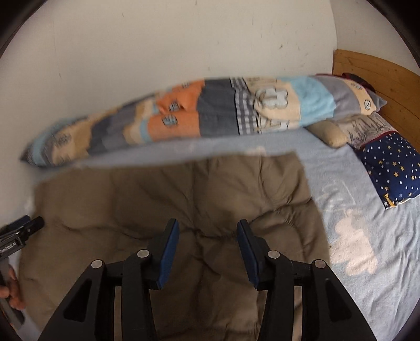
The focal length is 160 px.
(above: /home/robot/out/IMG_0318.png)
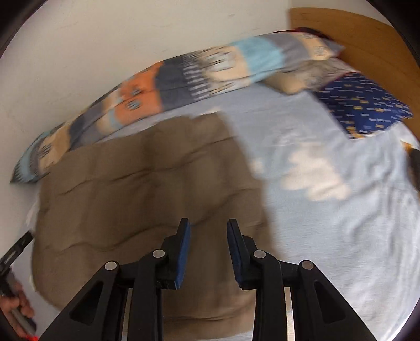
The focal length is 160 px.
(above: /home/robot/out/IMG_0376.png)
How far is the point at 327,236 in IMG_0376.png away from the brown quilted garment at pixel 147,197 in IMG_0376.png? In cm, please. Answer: Roughly 24.9 cm
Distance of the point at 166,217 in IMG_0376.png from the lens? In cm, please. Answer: Roughly 16.6 cm
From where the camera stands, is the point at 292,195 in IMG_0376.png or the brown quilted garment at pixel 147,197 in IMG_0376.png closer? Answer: The brown quilted garment at pixel 147,197 in IMG_0376.png
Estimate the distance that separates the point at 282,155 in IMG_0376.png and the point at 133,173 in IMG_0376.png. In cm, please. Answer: Roughly 26.0 cm
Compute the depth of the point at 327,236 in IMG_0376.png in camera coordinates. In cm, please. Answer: Roughly 17.4 cm
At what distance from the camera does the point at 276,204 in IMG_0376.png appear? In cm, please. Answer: Roughly 23.0 cm
